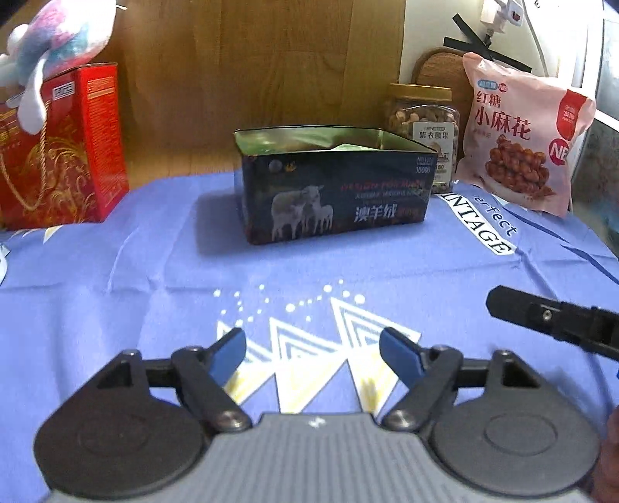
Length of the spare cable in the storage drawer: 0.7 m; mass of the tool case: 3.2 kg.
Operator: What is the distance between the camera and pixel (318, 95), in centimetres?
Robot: 36.2 cm
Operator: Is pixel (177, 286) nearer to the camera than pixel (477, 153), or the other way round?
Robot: pixel (177, 286)
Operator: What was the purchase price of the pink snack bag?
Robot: The price of the pink snack bag cannot be determined from the photo.
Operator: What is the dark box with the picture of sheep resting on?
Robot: A blue tablecloth
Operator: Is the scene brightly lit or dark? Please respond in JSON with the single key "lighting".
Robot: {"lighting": "bright"}
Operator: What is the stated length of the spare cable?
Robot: 0.7 m
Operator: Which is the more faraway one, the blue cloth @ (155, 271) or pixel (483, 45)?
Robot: pixel (483, 45)
